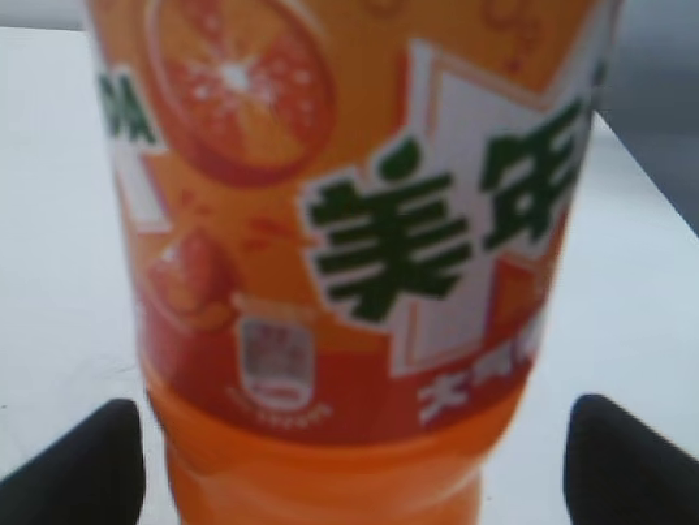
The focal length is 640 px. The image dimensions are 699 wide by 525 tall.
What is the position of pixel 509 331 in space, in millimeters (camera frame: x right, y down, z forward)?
(20, 8, 79)

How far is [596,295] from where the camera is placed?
310 millimetres

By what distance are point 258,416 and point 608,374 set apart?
22.4 centimetres

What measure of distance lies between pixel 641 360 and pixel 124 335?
0.218m

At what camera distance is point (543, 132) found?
63 millimetres

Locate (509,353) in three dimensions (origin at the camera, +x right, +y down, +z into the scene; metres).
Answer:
(0.020, 0.012, 0.082)

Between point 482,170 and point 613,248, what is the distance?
31.2 cm

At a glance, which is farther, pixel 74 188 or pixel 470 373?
pixel 74 188

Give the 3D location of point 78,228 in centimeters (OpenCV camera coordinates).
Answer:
(-14.3, -1.8, 33.8)

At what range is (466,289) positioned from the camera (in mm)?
69

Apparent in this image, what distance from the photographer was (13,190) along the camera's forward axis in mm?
368

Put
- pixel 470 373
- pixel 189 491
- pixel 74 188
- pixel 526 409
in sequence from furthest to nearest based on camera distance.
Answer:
pixel 74 188 → pixel 526 409 → pixel 189 491 → pixel 470 373

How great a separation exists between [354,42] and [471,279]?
2.9 centimetres

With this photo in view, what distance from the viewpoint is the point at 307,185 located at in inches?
2.32

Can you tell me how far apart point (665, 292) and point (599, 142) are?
0.177m

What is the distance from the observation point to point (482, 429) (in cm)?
8.6

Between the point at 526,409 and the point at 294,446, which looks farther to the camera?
the point at 526,409

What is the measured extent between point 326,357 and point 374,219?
0.69 inches

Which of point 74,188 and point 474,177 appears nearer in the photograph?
point 474,177

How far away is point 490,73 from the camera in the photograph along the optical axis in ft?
0.185

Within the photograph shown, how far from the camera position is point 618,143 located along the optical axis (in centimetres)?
45.8

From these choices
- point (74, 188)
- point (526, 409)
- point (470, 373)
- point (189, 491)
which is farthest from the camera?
point (74, 188)

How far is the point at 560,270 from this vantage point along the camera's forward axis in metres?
0.326
